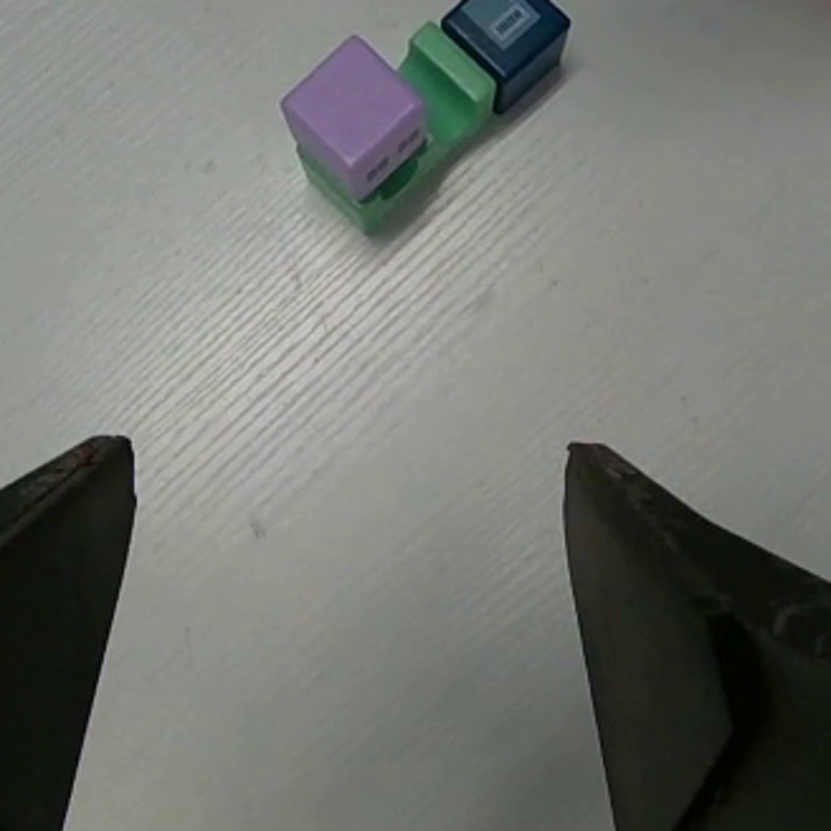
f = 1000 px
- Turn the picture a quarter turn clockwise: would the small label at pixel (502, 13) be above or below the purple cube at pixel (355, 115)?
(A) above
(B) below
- B
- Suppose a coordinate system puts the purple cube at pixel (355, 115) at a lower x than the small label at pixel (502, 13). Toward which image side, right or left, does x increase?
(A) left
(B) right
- B
